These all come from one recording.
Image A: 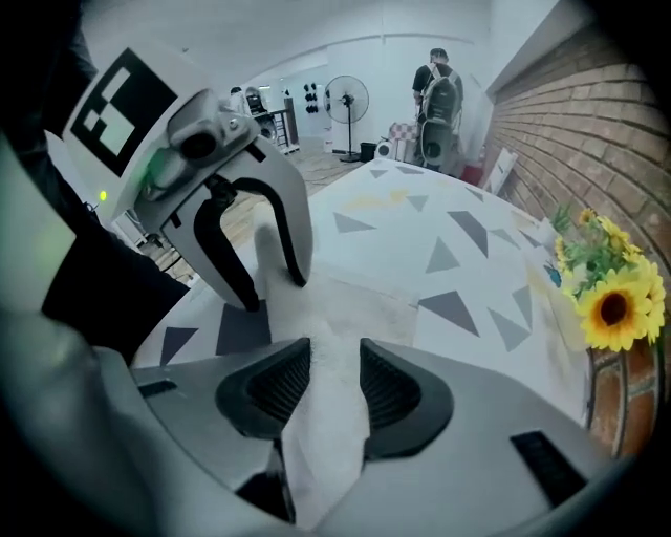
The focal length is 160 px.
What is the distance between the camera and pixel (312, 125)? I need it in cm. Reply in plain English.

In camera coordinates, pixel (312, 125) has a depth of 283.3 centimetres.

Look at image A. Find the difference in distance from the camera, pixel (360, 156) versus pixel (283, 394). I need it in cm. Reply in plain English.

The depth of pixel (360, 156) exceeds that of pixel (283, 394) by 252.9 centimetres.

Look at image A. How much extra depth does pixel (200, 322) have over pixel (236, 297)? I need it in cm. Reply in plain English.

Pixel (200, 322) is farther from the camera than pixel (236, 297) by 3.6 centimetres.

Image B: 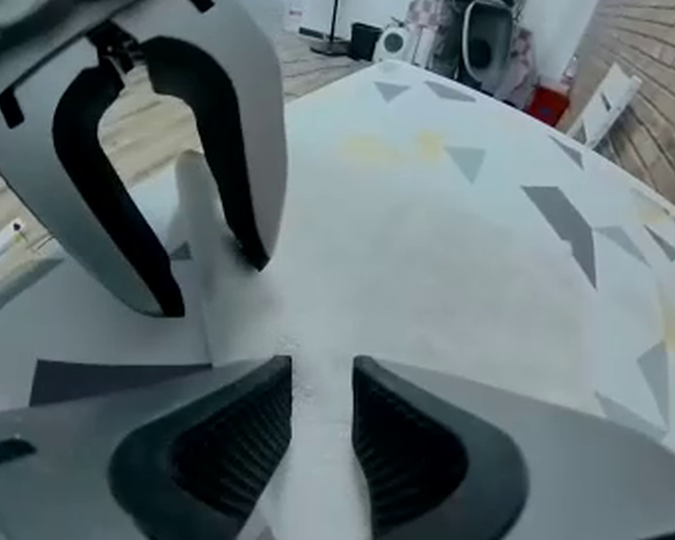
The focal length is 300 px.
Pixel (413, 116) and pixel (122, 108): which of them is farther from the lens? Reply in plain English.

Of the two, pixel (413, 116) and pixel (122, 108), the farther is pixel (122, 108).

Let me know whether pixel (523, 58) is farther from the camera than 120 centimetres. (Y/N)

Y.

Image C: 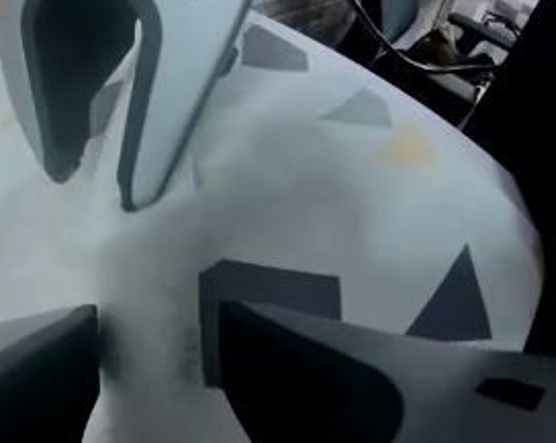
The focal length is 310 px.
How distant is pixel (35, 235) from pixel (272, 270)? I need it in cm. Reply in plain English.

A string stretched from pixel (272, 270) to pixel (35, 235) would measure 12.8 centimetres.

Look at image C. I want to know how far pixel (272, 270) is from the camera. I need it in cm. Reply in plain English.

The distance from the camera to pixel (272, 270) is 16.2 centimetres.

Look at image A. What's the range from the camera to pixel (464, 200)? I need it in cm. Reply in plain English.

Pixel (464, 200) sits 29.0 centimetres from the camera.

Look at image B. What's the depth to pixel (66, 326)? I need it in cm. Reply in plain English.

From where the picture was taken, pixel (66, 326) is about 12.6 centimetres away.

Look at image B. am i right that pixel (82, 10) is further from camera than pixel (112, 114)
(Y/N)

N.

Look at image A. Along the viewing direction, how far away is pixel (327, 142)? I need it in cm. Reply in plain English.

From where the picture was taken, pixel (327, 142) is about 289.4 centimetres away.

